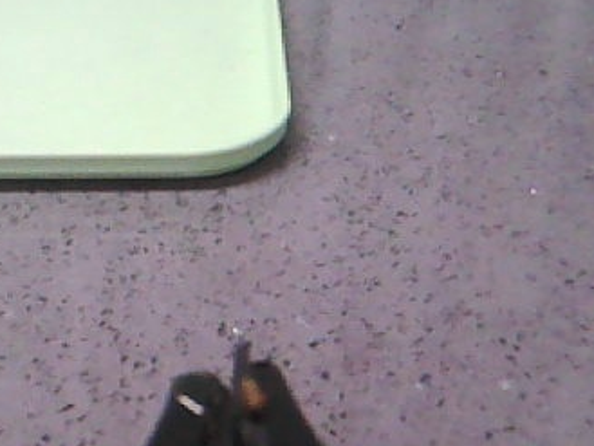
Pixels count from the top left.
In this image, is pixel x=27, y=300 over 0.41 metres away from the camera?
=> No.
